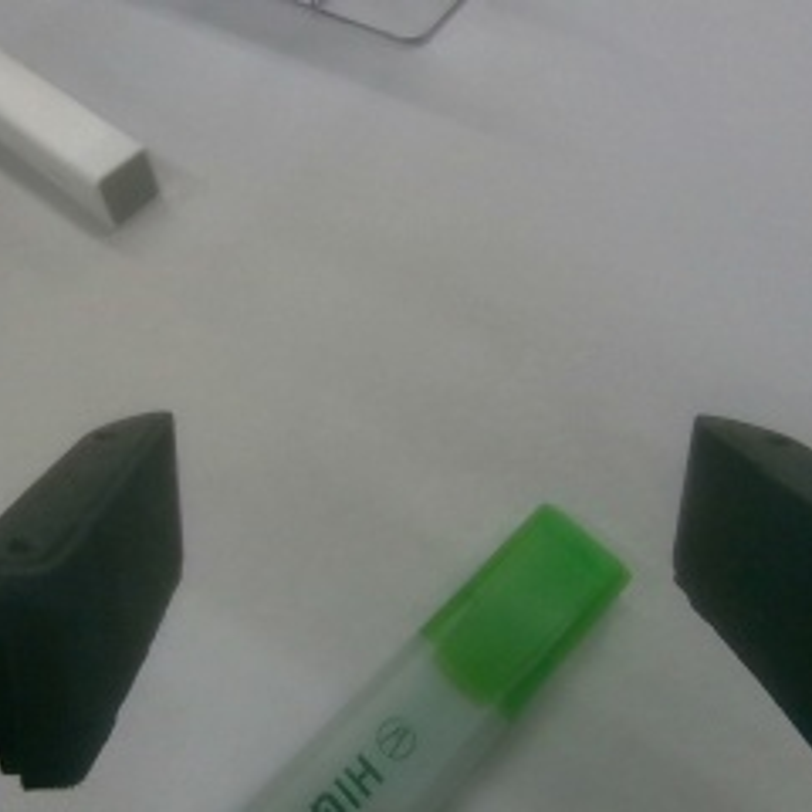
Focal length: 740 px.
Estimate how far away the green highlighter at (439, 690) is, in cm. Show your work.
Actual size ≈ 2.2 cm
Opposite edges: (402, 655), (492, 742)
Size in pixels = √((492 − 402)² + (742 − 655)²) = 125 px
Depth = focal length × actual size ÷ size in pixels = 740 × 2.2 ÷ 125 = 13.0 cm
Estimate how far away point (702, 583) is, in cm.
8.7
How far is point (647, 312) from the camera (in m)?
0.195
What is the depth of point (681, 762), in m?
0.143
